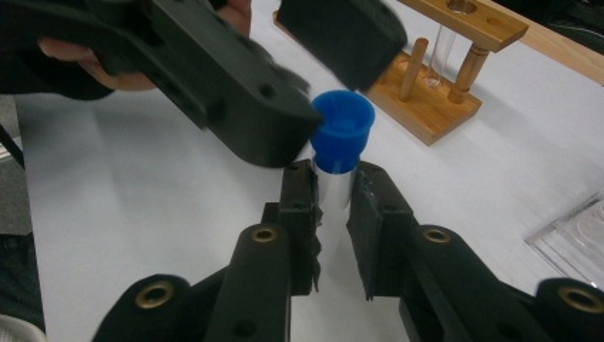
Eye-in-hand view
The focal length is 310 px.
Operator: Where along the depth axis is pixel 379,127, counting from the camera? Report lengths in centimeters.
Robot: Approx. 27.5 cm
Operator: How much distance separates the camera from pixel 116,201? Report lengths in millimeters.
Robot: Approx. 229 mm
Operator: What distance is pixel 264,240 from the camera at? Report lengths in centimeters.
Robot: Approx. 6.8 cm
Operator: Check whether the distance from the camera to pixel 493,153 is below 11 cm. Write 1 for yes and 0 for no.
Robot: 0
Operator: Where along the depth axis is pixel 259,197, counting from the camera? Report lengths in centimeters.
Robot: Approx. 23.2 cm
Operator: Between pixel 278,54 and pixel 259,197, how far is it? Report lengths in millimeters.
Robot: Approx. 180 mm
